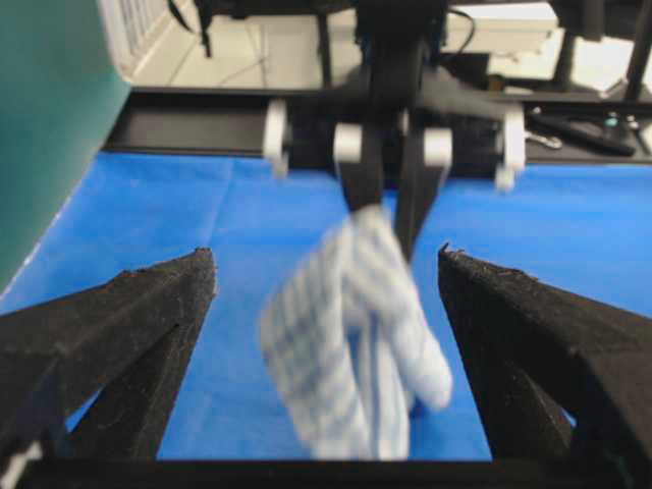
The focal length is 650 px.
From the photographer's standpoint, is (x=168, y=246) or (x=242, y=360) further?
(x=168, y=246)

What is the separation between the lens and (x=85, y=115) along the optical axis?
2.795 feet

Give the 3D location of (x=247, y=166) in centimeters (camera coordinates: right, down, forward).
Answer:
(-8.5, -9.2, 81.1)

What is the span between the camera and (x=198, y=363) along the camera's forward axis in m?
0.539

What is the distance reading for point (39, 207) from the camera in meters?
0.711

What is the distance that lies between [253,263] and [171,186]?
0.617ft

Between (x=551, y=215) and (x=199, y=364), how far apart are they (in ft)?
1.351

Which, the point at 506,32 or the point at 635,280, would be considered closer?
the point at 635,280

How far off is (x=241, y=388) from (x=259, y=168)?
35.8 cm

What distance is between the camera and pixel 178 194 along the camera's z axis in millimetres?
763

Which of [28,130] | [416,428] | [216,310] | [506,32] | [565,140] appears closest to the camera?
[416,428]

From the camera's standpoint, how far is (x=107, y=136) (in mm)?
906

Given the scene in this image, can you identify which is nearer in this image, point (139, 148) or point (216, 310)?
point (216, 310)

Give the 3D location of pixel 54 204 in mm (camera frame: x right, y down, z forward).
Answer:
(-299, -41, 744)

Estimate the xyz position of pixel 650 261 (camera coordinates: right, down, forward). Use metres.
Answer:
(0.330, 0.021, 0.634)

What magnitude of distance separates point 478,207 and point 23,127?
0.504 meters

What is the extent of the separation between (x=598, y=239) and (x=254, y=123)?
487 millimetres

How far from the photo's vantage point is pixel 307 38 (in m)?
1.566

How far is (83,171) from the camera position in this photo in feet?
2.700

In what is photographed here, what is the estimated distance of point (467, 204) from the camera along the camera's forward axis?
0.726m

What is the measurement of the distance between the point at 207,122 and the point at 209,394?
0.516 m

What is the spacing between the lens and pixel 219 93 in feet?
3.261

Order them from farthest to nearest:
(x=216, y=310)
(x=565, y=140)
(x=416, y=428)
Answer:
1. (x=565, y=140)
2. (x=216, y=310)
3. (x=416, y=428)
